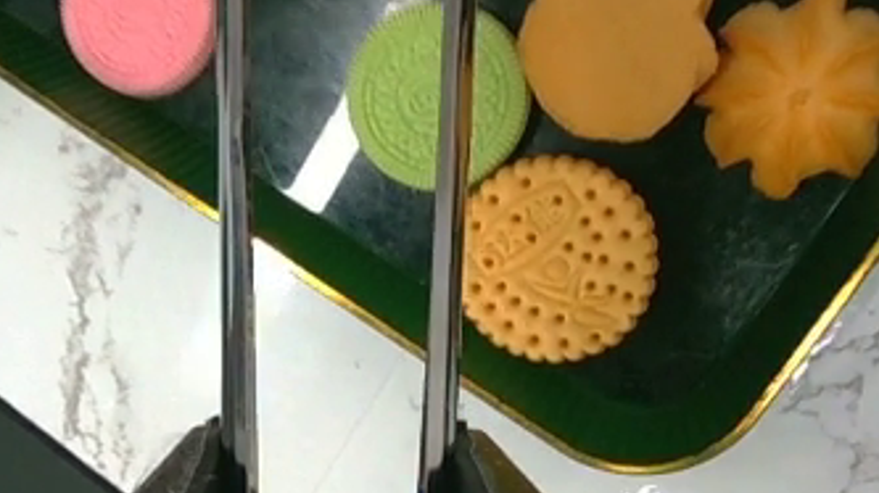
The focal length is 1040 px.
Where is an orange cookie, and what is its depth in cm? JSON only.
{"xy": [558, 259], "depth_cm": 23.7}
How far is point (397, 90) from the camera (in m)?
0.246
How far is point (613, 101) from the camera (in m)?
0.224
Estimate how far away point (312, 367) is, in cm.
27.8
